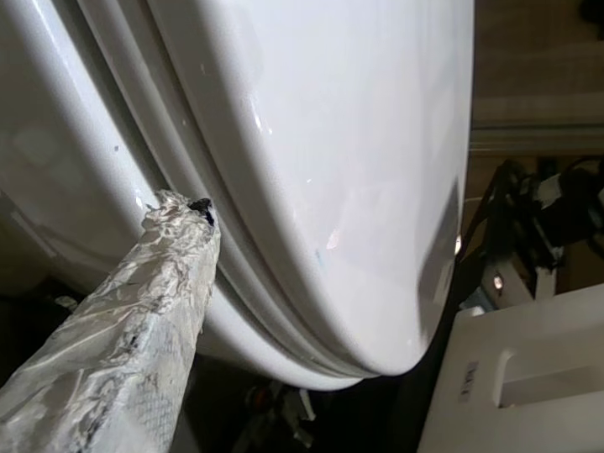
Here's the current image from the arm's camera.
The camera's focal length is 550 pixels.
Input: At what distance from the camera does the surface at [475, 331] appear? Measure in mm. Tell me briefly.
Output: The camera sees the surface at [475, 331] at a depth of 433mm.
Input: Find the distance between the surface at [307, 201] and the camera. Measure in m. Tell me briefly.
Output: The surface at [307, 201] has a depth from the camera of 0.181m.
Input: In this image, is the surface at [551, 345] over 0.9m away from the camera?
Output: No.
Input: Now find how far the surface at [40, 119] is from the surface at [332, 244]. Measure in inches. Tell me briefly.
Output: Going straight from the surface at [332, 244] to the surface at [40, 119] covers 3.9in.
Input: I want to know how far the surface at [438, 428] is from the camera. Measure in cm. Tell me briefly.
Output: The camera sees the surface at [438, 428] at a depth of 37.4cm.
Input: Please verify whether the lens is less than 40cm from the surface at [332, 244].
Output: Yes.
